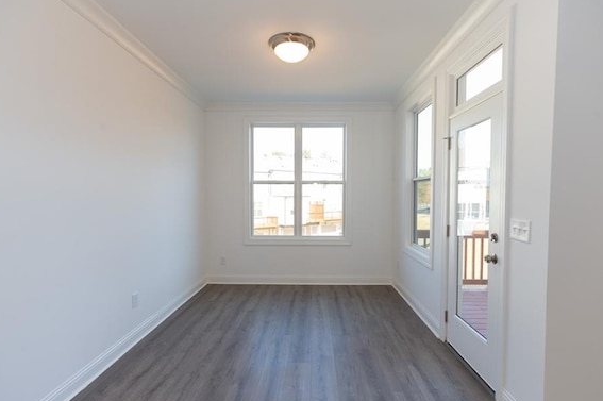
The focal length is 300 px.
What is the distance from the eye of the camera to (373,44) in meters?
2.68

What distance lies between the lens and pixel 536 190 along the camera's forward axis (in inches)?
63.1

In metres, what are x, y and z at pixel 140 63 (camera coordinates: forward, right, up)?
(2.88, -1.49, 1.28)

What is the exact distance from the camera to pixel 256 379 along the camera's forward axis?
220 centimetres

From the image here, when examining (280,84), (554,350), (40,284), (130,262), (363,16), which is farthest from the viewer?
(280,84)

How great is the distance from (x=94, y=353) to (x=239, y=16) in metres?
2.74

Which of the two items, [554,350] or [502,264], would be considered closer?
[554,350]

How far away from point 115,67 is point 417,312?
3789mm

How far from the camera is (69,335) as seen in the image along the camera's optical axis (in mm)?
2027

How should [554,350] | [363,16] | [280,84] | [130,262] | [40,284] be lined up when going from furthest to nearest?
[280,84] > [130,262] > [363,16] > [40,284] > [554,350]

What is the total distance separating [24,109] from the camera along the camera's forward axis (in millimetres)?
1734

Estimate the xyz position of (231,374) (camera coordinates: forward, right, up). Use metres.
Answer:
(2.26, -0.52, -1.32)

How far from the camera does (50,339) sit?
188 cm

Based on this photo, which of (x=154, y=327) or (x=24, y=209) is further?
(x=154, y=327)

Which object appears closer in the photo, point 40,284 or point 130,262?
point 40,284

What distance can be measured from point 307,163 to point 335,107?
912mm

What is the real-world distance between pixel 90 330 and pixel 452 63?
3.60 m

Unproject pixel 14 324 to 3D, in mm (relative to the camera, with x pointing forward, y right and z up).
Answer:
(1661, -1550, -675)

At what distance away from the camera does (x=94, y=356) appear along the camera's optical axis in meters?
2.25

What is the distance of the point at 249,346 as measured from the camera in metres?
2.69

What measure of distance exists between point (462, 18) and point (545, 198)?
1.55m

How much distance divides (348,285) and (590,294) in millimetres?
3146

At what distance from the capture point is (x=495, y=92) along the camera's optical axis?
199cm
